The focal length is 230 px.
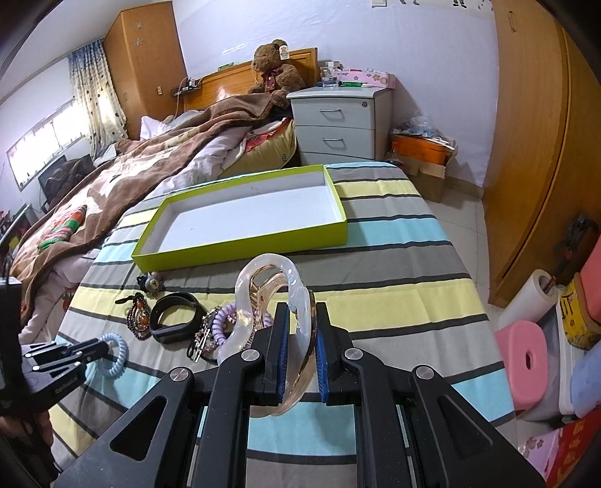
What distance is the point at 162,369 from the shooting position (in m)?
0.173

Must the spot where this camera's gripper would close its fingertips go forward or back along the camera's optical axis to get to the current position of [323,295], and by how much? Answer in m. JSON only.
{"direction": "forward", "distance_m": 0.085}

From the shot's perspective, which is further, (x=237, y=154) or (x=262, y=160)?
(x=262, y=160)

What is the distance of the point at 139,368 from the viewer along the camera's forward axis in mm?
172

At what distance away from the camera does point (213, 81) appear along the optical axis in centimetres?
144.1

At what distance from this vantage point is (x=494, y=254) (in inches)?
27.99

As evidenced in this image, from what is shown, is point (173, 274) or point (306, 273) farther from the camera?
point (173, 274)

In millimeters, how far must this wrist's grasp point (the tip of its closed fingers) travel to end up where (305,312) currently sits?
25

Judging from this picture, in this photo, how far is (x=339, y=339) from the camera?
0.282ft

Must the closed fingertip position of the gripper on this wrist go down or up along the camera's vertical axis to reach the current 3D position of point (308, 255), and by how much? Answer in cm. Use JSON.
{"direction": "up", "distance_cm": 3.3}

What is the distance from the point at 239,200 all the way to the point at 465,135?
130.9cm

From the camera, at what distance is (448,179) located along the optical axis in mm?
1146

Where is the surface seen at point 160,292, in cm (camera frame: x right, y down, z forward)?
(-16.8, 5.0, 24.1)

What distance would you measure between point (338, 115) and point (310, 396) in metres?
0.998

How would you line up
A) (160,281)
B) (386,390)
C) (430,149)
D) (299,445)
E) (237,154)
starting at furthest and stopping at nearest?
(430,149) > (237,154) > (160,281) > (299,445) > (386,390)

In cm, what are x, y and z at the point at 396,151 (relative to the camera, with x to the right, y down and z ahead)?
(48.2, -50.1, 100.0)

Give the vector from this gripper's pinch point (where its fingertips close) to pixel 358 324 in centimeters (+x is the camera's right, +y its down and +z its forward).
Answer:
(5.0, 2.6, 5.9)

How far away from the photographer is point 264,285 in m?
0.128

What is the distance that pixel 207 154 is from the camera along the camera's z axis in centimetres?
72.5

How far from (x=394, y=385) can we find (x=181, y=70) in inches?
103.16

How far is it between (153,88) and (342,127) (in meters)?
1.879

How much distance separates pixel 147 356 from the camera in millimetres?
183

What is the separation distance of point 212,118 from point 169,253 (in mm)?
1169

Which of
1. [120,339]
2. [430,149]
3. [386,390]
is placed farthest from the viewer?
[430,149]

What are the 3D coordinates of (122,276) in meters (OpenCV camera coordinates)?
(-0.267, 0.036, 0.273)

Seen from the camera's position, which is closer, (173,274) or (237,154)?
(173,274)

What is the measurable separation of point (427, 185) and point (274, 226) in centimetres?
107.4
